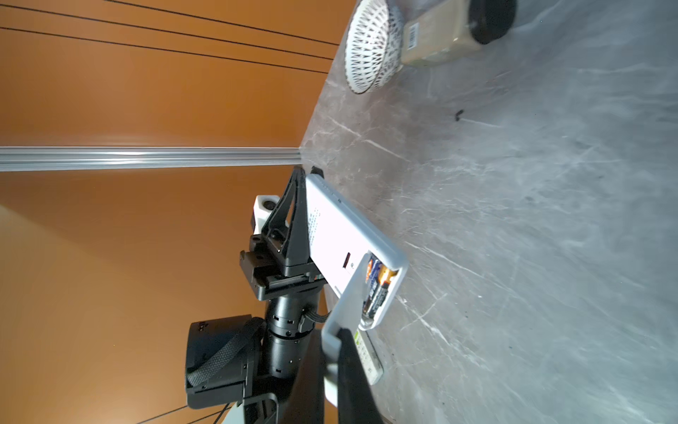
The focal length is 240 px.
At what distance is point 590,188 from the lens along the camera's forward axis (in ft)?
0.572

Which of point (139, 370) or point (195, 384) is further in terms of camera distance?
point (139, 370)

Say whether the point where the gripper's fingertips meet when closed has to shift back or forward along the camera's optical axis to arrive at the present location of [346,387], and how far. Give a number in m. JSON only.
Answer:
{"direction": "back", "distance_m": 0.029}

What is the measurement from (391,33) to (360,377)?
32.4cm

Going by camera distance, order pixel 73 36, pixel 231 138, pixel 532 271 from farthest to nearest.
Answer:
pixel 231 138 > pixel 73 36 > pixel 532 271

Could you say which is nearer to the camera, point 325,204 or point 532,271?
point 325,204

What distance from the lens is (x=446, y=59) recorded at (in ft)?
0.867

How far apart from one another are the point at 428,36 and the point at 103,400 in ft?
2.894

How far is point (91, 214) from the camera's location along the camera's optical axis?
2.059 ft

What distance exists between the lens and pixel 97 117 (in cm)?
56.8

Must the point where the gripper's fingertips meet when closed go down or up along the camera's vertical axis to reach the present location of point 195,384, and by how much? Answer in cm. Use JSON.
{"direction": "down", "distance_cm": 9.2}

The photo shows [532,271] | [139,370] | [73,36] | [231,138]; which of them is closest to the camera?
[532,271]

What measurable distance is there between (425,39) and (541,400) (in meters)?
0.342

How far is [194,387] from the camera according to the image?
0.671 feet

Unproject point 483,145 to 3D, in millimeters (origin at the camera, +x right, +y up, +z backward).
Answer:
(157, 58, -245)

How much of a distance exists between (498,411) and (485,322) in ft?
0.284

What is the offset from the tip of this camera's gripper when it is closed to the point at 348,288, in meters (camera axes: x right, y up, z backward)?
(0.009, 0.014, -0.017)

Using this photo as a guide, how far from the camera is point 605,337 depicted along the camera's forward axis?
173 mm

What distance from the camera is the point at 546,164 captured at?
19.8cm

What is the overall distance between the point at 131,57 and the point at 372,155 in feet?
1.631

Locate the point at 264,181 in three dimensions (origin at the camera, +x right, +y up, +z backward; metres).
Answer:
(-0.229, 0.075, -0.814)

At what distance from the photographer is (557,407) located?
203 mm

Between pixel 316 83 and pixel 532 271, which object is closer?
pixel 532 271

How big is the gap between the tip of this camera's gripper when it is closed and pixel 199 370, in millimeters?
176

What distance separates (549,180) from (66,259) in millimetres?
928

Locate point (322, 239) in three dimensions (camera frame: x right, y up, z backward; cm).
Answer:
(-0.7, -2.7, -19.6)

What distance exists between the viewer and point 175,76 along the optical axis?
20.35 inches
